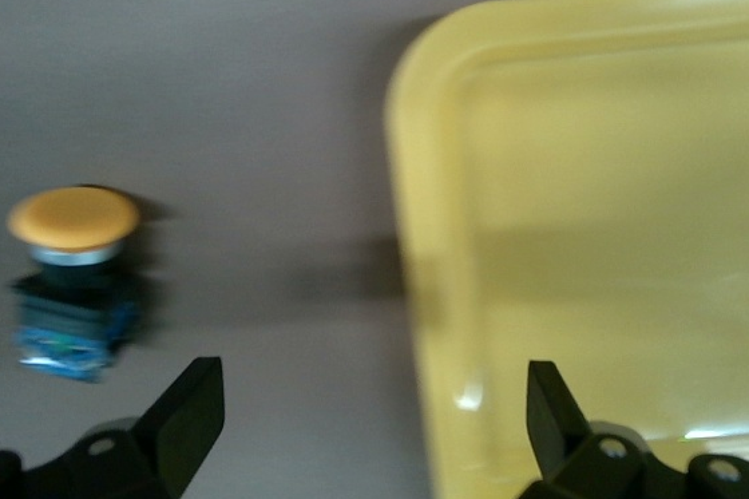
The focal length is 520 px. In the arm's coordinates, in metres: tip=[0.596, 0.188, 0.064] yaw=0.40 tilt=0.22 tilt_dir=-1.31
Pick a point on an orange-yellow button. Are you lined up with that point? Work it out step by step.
Orange-yellow button: pixel (71, 220)
Spot straight below the gripper: (393, 272)
Error right in the picture: about -0.122 m
Error up in the picture: about 0.033 m
Picture right, in the arm's axes = (cos(yaw), sin(yaw)) = (cos(0.40), sin(0.40)) = (0.921, 0.389)
Picture up, in the arm's axes = (-sin(yaw), cos(yaw)) = (-0.389, 0.921)
Move = error right * picture right + error up * picture up = -0.122 * (0.921, 0.389) + 0.033 * (-0.389, 0.921) = (-0.125, -0.017) m
Target = tip + move = (0.596, 0.188) + (-0.125, -0.017) = (0.471, 0.171) m
Distance to move = sqrt((-0.125)^2 + (-0.017)^2) = 0.126 m
Lined up (within 0.02 m)? 0.126 >= 0.02, so no
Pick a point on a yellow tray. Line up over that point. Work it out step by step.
Yellow tray: pixel (615, 157)
Spot straight below the gripper: (393, 272)
Error right in the picture: about 0.090 m
Error up in the picture: about 0.052 m
Picture right, in the arm's axes = (cos(yaw), sin(yaw)) = (cos(0.40), sin(0.40)) = (0.921, 0.389)
Picture up, in the arm's axes = (-sin(yaw), cos(yaw)) = (-0.389, 0.921)
Move = error right * picture right + error up * picture up = 0.090 * (0.921, 0.389) + 0.052 * (-0.389, 0.921) = (0.063, 0.083) m
Target = tip + move = (0.596, 0.188) + (0.063, 0.083) = (0.659, 0.271) m
Distance to move = sqrt(0.063^2 + 0.083^2) = 0.104 m
Lined up to begin with (within 0.02 m)? 0.104 >= 0.02, so no
